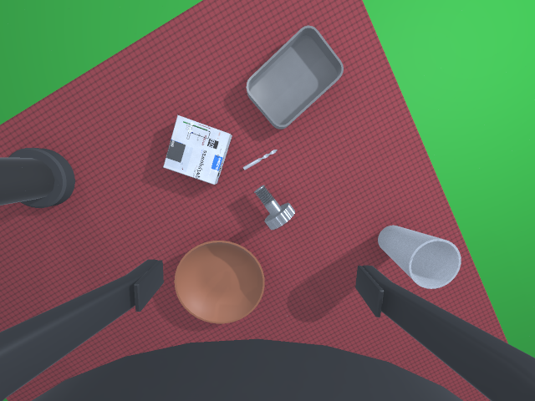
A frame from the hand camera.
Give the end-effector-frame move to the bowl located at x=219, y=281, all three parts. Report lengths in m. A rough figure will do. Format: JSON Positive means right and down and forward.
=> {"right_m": -0.08, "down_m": 0.15, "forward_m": 0.26}
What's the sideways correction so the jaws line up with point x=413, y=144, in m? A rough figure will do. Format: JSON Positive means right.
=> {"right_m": 0.24}
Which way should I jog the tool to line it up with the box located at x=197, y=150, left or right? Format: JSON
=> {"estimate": "left"}
